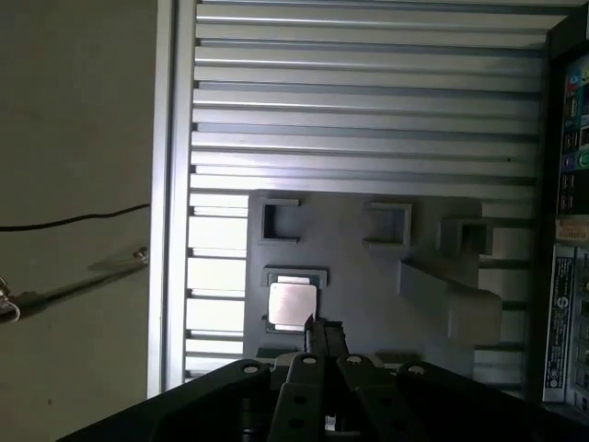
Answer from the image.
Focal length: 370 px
[request] How far does the surface at (213, 137) lie from the point of view of this shot (centimetres)? Digits only.
[reply] 34.4
[request] Measure the straight-line distance from the surface at (255, 263) to the surface at (63, 366). Give it in centimetres. Digits only.
[reply] 122.1
[request] Less than 78 cm between the lens and the surface at (114, 87)? Return a boolean.
[reply] False
[request] State how much farther from the camera the surface at (95, 127) is than the surface at (216, 27). Give it in centimetres. Digits only.
[reply] 82.4
[request] How far off is the surface at (216, 27) from the surface at (95, 127) (centimetres)? Digits only.
[reply] 101.2
